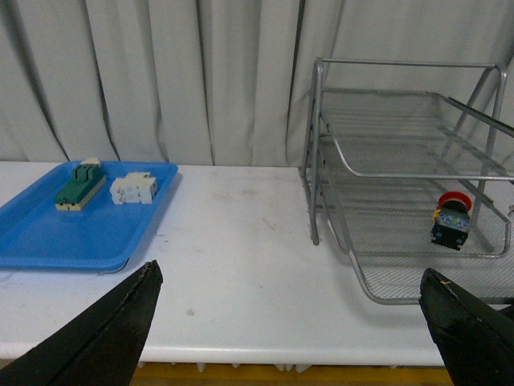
(1) What's the straight-line gap from fingertip to the red-capped button in centimeters? Number only.
Solution: 35.4
